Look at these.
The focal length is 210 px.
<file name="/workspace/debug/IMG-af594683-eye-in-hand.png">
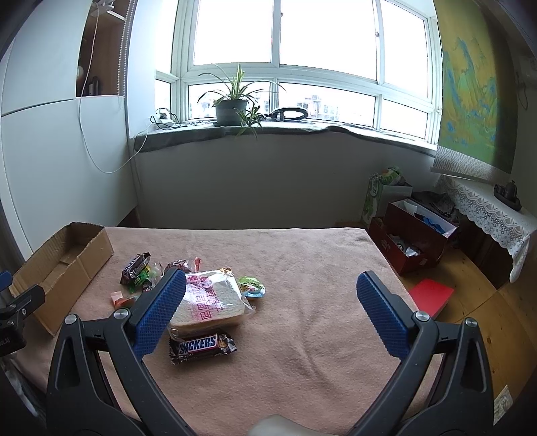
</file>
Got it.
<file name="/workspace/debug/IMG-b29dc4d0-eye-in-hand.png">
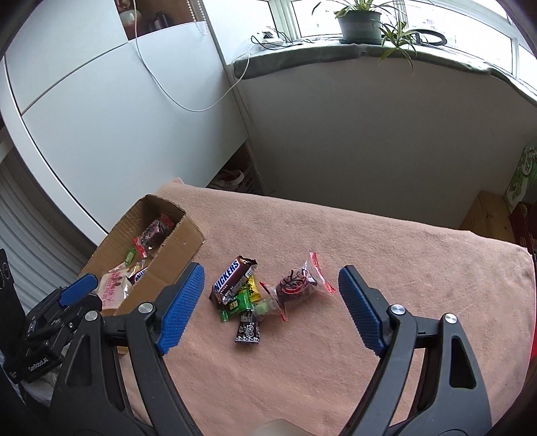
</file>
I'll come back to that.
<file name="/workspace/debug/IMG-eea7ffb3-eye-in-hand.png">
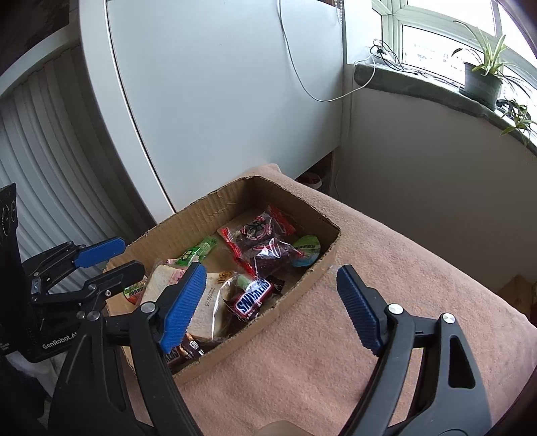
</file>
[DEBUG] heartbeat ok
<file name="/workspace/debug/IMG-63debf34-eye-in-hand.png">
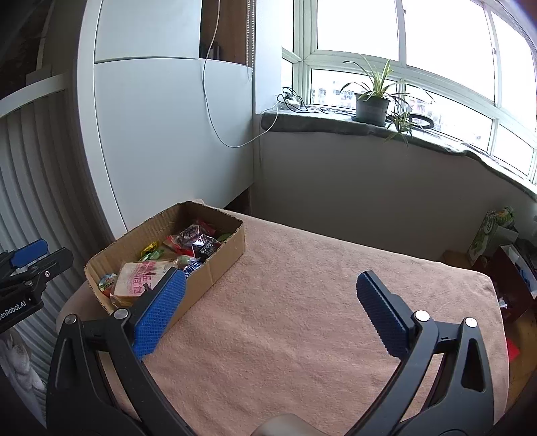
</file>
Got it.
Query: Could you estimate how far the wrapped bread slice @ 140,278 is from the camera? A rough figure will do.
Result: 24 centimeters
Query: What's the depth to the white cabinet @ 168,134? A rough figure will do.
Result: 44 centimeters
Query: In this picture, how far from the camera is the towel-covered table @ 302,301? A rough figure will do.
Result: 28 centimeters
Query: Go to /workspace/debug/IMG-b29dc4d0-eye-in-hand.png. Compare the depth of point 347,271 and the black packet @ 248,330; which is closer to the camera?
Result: Point 347,271
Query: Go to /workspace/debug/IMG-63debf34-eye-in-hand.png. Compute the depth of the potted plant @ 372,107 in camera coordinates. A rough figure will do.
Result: 64 centimeters
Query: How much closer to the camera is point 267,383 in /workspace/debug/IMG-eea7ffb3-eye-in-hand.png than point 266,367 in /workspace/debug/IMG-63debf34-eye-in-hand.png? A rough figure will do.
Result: 4 centimeters
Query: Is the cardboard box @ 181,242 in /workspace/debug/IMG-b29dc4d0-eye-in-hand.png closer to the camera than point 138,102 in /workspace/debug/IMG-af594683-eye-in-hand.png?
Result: Yes
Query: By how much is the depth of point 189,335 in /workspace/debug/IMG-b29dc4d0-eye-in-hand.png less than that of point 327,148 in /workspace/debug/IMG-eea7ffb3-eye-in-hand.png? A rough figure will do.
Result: 45 centimeters
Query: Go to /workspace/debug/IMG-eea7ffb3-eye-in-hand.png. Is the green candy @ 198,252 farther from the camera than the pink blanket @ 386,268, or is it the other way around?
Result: The green candy
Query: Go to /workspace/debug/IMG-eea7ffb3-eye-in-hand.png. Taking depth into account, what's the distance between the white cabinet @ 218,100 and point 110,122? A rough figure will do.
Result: 18 centimeters
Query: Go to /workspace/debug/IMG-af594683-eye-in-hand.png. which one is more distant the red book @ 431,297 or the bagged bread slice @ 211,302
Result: The red book
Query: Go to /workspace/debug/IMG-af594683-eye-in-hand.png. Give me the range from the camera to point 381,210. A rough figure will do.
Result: 85 centimeters
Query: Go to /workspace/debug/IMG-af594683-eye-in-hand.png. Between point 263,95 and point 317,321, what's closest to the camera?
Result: Point 317,321
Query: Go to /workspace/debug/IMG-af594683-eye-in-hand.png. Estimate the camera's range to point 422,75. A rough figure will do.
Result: 125 centimeters
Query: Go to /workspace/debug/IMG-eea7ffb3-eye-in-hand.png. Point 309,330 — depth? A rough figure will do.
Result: 20 centimeters
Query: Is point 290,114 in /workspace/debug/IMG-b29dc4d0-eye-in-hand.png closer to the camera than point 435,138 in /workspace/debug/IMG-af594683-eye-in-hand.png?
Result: Yes
